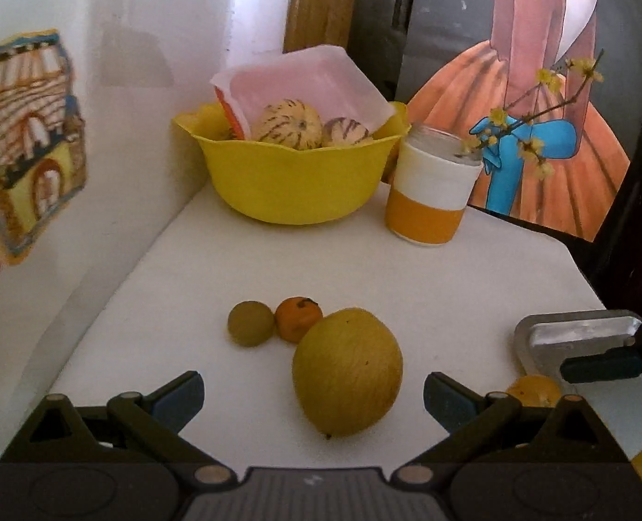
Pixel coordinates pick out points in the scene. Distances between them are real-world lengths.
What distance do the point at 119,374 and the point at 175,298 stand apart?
0.237 feet

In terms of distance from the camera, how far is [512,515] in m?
0.037

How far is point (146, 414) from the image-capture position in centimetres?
8.1

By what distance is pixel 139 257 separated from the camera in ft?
0.838

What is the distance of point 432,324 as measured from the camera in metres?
0.242

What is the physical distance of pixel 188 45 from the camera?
0.864ft

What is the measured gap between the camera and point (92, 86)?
152 mm

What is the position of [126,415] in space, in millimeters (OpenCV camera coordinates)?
(-54, 42, 77)

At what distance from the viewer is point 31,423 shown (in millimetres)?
61

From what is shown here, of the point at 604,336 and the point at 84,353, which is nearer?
the point at 84,353

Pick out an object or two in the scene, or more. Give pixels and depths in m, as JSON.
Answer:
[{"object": "metal tray", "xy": [576, 335], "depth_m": 0.238}, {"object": "small green fruit", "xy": [250, 323], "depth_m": 0.197}, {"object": "small orange", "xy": [299, 318], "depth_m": 0.203}, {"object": "large yellow fruit", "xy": [347, 371], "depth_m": 0.146}, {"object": "white table", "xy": [474, 294], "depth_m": 0.281}, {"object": "yellow bowl", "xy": [293, 178], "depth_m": 0.257}]

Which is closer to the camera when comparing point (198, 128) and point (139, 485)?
point (139, 485)

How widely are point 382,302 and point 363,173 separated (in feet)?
0.348

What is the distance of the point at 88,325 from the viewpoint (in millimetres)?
189

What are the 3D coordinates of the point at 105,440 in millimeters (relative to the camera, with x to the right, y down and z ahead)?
(-63, 51, 75)

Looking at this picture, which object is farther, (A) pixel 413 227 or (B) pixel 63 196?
(A) pixel 413 227

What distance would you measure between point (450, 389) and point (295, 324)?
10.9cm

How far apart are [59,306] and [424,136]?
31.9 centimetres
